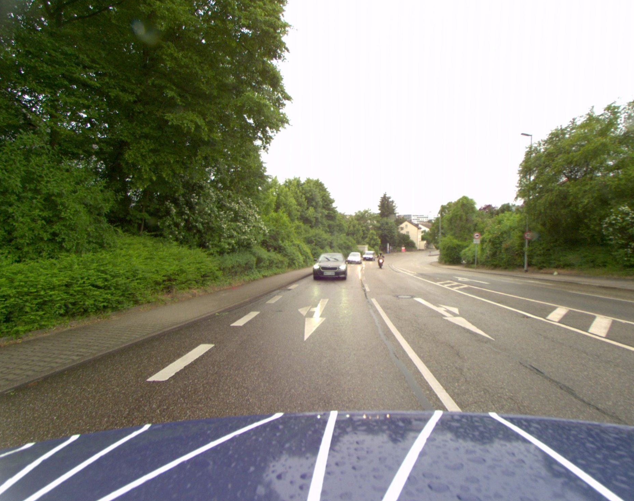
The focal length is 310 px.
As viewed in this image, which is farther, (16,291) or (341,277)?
(341,277)

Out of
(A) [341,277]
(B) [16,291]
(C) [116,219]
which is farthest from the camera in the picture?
(A) [341,277]

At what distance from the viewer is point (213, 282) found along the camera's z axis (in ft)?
39.8

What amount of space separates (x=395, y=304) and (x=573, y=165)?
1545 cm

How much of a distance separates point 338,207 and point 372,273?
41.1 metres

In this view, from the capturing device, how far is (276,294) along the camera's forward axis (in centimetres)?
1234

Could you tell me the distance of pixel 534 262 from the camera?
2171cm

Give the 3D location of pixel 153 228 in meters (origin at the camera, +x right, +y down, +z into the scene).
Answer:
(-6.67, -0.90, 13.16)

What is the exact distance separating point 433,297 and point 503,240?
20.3 metres

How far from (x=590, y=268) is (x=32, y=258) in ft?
79.0

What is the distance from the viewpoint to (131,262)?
7.93 metres

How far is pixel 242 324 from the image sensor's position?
7.48 meters

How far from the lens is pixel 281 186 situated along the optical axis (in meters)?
40.3

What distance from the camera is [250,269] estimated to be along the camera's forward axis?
15453mm

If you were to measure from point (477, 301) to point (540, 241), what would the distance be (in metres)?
16.2

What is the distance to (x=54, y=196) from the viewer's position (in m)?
6.59

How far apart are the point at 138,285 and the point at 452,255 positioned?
43.8 metres

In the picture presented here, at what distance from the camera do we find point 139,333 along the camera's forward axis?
650 centimetres

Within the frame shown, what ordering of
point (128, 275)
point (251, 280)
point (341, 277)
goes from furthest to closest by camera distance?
point (341, 277) → point (251, 280) → point (128, 275)

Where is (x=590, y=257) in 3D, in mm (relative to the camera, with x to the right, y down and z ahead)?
(16012, 406, 17140)

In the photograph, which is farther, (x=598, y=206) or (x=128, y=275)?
(x=598, y=206)

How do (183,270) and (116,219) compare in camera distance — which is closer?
(183,270)

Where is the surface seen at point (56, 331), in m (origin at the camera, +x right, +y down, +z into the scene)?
(-4.97, 1.55, 6.22)
